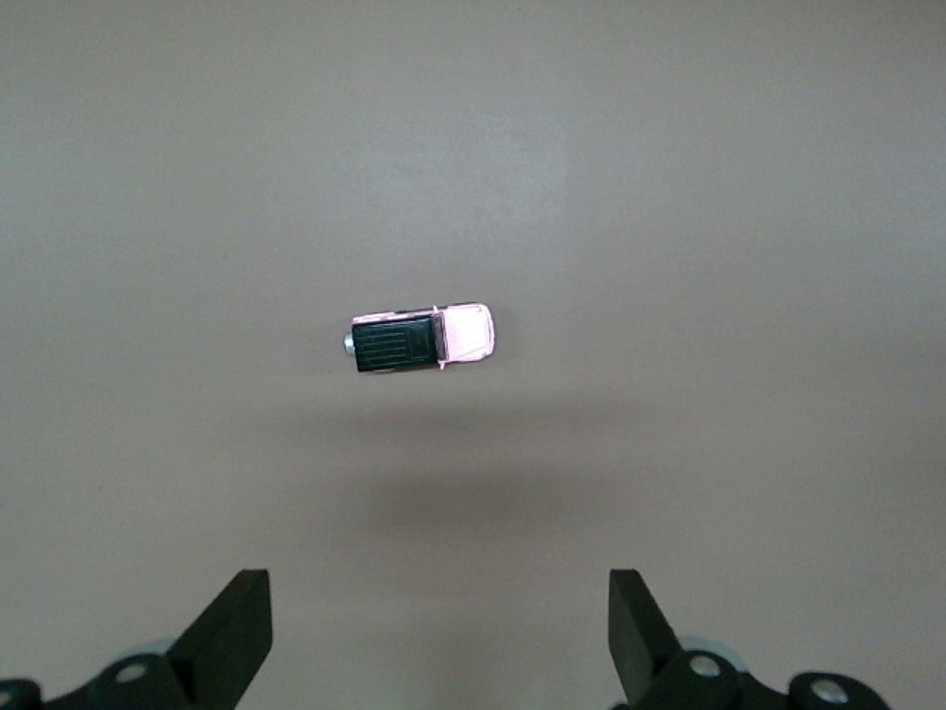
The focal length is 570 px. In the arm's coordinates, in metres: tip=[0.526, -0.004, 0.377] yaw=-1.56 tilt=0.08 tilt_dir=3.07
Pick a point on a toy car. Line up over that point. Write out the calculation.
Toy car: at (441, 336)
Spot straight below the gripper: (469, 361)
Error right in the image ≈ -0.024 m
Error up in the image ≈ 0.025 m
Image right, in the arm's axes = (cos(yaw), sin(yaw)) = (cos(-1.56), sin(-1.56)) = (0.011, -1.000)
Image up, in the arm's axes = (-sin(yaw), cos(yaw)) = (1.000, 0.011)
Move = error right × image right + error up × image up = -0.024 × (0.011, -1.000) + 0.025 × (1.000, 0.011) = (0.025, 0.024) m
Goal = tip + move = (0.526, -0.004) + (0.025, 0.024) = (0.551, 0.020) m
Length of the move = √(0.025² + 0.024²) = 0.035 m
Lined up before the move (within 0.02 m)? 0.035 ≥ 0.02, so no
